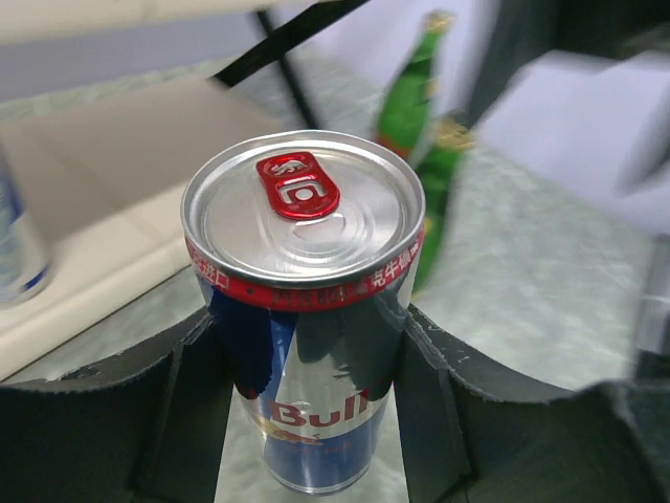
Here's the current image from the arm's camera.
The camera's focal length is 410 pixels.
sensor-to-pixel (462, 200) distance: 54 cm
depth of pixel (76, 408): 5 cm
more distant of pixel (517, 201) / pixel (153, 474): pixel (517, 201)
further back: pixel (69, 27) or pixel (406, 189): pixel (69, 27)
camera depth of pixel (438, 419): 8 cm
line length pixel (153, 474) to pixel (76, 408): 3 cm
